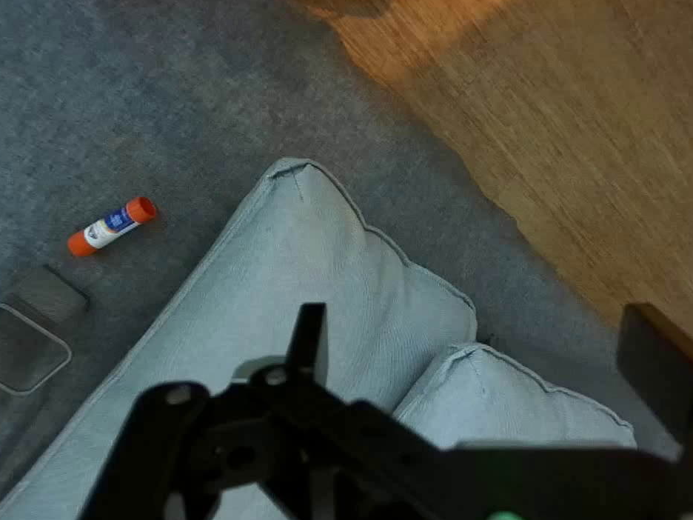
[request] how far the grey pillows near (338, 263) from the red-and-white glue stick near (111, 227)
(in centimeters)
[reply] Somewhere around 26.3 cm.
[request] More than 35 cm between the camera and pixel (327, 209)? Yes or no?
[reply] yes
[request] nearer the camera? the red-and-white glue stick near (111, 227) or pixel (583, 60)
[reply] Going with the red-and-white glue stick near (111, 227).
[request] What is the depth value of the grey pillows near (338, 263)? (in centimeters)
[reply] Somewhere near 56.2 cm.
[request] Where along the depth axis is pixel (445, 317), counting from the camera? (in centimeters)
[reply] 69.3 cm.
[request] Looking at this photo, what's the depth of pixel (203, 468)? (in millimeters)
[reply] About 110 mm from the camera.
